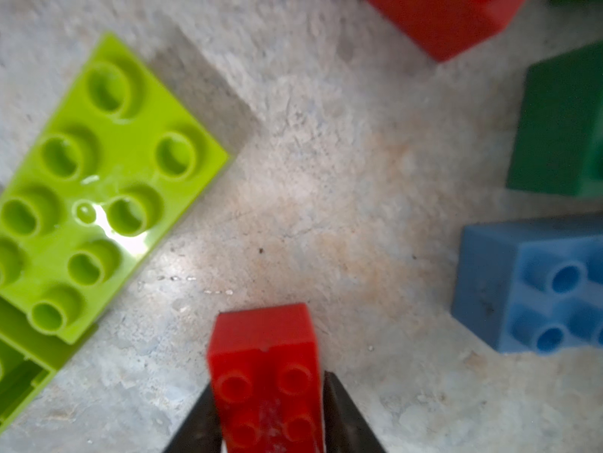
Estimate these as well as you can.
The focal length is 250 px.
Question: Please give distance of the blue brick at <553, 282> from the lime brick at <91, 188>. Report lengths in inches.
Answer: Around 4.7 inches.

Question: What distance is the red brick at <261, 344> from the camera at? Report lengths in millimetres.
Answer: Around 69 millimetres.

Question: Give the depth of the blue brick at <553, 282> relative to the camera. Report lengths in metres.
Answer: Around 0.076 metres.

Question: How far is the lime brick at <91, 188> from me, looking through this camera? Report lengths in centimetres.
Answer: Around 5.3 centimetres.

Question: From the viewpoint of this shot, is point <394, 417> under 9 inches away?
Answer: Yes.

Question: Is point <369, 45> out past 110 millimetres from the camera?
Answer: No.

